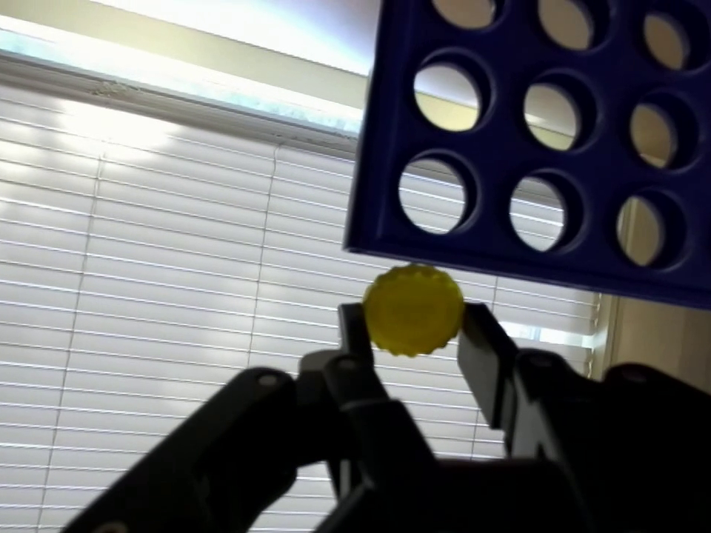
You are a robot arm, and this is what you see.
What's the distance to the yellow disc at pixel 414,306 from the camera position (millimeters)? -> Around 158 millimeters.
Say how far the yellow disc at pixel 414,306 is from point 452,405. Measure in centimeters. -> They're about 60.3 centimeters apart.
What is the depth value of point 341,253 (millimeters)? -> Maybe 677 millimeters.
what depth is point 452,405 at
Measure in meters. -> Estimated at 0.725 meters.
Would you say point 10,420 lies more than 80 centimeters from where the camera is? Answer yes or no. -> no
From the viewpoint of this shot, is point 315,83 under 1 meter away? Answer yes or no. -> yes
